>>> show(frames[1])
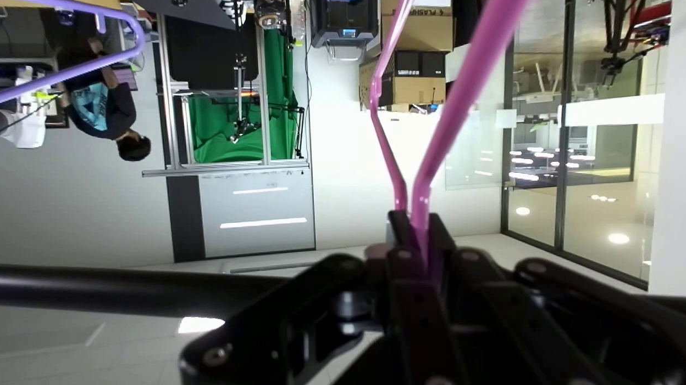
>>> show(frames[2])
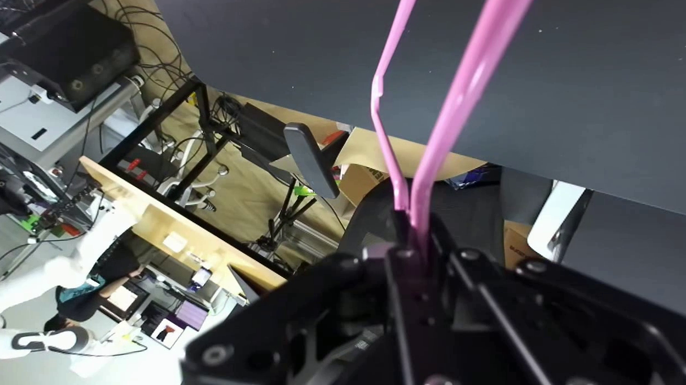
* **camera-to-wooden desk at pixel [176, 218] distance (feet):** 5
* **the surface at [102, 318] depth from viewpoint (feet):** 13
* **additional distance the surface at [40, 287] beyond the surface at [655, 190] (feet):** 4
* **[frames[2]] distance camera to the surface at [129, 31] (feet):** 7
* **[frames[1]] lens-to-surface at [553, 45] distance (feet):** 13
